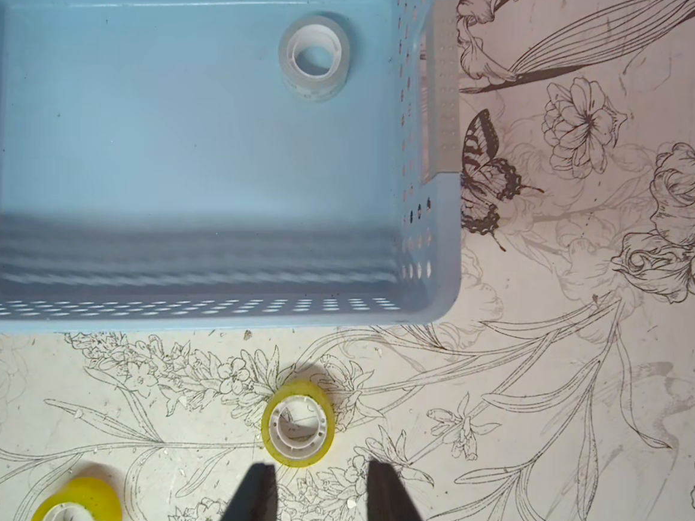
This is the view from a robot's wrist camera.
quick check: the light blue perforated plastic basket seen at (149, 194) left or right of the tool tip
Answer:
Should be left.
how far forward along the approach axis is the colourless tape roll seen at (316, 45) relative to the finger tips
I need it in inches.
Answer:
The colourless tape roll seen at (316, 45): 9.5 inches.
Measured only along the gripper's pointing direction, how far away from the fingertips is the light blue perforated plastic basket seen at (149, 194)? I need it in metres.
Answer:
0.198 metres more.
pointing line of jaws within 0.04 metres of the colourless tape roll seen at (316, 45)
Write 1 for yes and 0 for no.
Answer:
0
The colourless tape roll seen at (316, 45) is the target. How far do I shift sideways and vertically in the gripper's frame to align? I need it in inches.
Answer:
Move the gripper 0.2 inches to the left and 3.4 inches up.
